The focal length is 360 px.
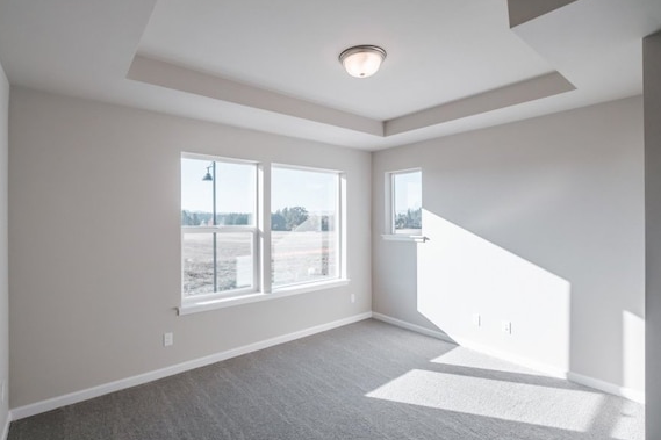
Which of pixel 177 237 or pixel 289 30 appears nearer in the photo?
pixel 289 30

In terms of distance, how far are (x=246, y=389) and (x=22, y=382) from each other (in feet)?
5.28

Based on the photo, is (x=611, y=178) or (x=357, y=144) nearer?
(x=611, y=178)

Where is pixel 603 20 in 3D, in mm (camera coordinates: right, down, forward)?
(1318, -969, 1779)

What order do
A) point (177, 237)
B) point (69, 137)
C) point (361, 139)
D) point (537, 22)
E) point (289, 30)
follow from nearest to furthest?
1. point (537, 22)
2. point (289, 30)
3. point (69, 137)
4. point (177, 237)
5. point (361, 139)

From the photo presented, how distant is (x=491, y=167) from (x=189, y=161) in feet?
10.1

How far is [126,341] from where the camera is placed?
297 centimetres

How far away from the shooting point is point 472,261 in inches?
156

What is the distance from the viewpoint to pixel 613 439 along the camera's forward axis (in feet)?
7.93

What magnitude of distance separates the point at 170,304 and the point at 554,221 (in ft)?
11.8

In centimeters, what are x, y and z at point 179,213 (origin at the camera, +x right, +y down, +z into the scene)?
(-142, -7, 328)

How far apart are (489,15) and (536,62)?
34.1 inches

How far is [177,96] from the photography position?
2.74 m

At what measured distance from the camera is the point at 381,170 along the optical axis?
4936 millimetres

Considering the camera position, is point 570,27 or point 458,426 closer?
point 570,27

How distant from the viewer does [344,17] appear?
2.03 m

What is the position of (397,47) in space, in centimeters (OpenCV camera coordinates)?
(45, -116, 240)

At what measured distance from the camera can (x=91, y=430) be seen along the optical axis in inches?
92.6

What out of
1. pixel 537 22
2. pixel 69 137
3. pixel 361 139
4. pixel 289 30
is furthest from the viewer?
pixel 361 139

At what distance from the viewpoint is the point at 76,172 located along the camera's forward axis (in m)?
2.71

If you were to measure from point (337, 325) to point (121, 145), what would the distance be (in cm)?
324

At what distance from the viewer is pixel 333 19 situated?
80.2 inches

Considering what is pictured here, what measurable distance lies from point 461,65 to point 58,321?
362 centimetres
